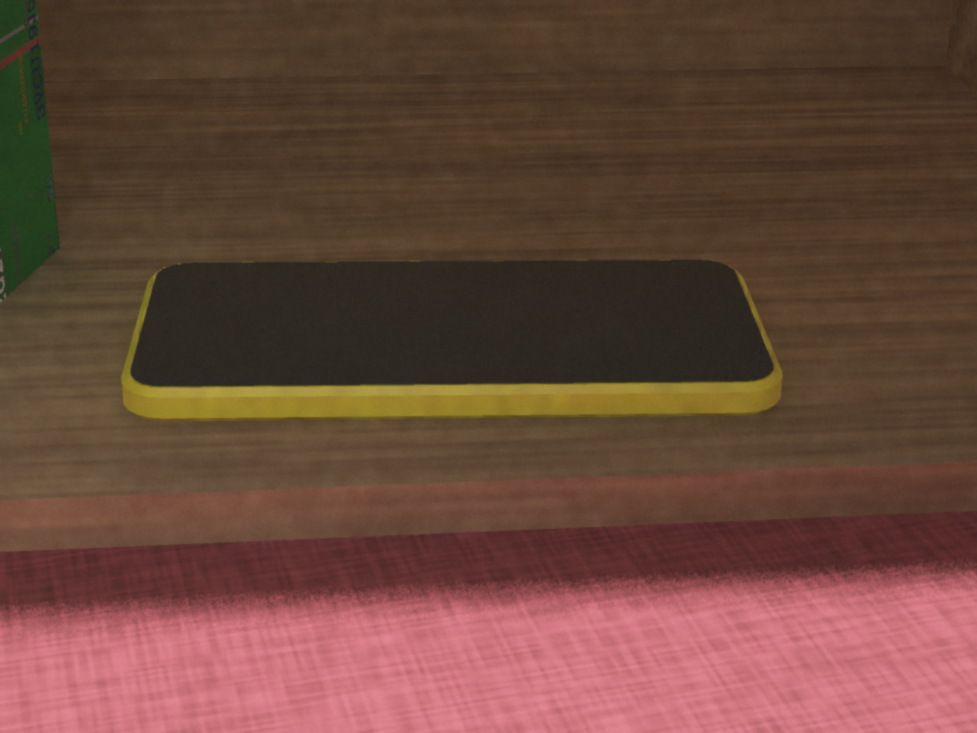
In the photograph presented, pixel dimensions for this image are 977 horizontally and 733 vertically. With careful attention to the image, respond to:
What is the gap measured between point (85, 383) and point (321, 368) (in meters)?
0.054

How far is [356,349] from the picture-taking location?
416mm

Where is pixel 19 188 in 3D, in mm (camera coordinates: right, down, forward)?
(-114, -43, 456)

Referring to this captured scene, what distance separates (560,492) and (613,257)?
115mm

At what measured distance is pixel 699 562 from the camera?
0.377 m

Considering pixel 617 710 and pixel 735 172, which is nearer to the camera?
pixel 617 710

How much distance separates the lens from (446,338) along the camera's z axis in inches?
16.60

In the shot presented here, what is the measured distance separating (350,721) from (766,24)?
0.361 meters

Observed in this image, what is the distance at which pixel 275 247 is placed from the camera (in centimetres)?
48.7

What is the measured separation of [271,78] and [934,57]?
8.78 inches

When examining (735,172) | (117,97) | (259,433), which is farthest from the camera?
(117,97)

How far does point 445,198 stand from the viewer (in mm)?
519

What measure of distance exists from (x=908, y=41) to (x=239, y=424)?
32.4 centimetres

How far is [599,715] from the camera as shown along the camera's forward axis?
1.090 ft

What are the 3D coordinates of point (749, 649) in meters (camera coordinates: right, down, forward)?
(0.049, 0.053, 0.351)

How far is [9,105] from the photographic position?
0.446m

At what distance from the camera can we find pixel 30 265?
467 mm

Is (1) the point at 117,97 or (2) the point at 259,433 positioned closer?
(2) the point at 259,433

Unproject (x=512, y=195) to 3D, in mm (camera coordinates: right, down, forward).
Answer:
(7, -48, 523)

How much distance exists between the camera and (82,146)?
21.75 inches

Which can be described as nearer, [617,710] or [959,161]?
[617,710]

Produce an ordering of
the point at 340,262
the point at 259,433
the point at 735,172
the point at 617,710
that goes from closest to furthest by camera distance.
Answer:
the point at 617,710
the point at 259,433
the point at 340,262
the point at 735,172

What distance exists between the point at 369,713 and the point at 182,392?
97 mm
